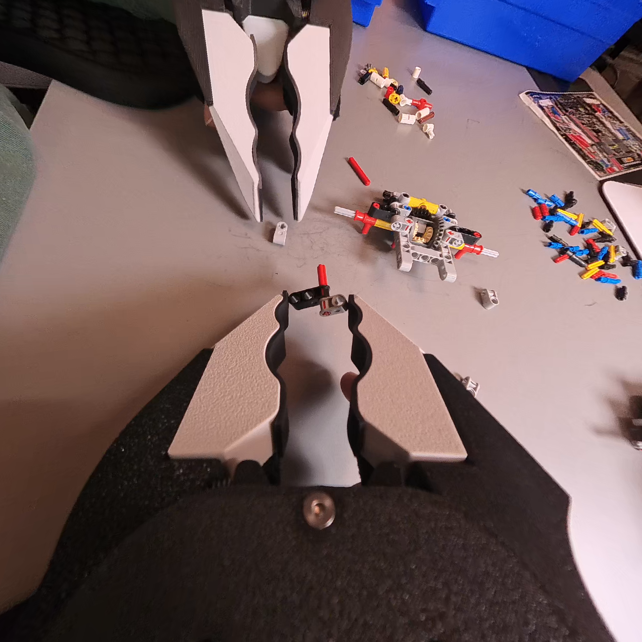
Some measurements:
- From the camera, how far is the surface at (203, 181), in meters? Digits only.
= 0.197
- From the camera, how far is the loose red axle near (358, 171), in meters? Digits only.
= 0.233
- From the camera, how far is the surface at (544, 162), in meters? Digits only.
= 0.320
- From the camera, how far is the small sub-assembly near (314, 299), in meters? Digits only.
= 0.145
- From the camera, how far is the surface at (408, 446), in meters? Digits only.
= 0.064
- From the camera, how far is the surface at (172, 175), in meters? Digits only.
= 0.192
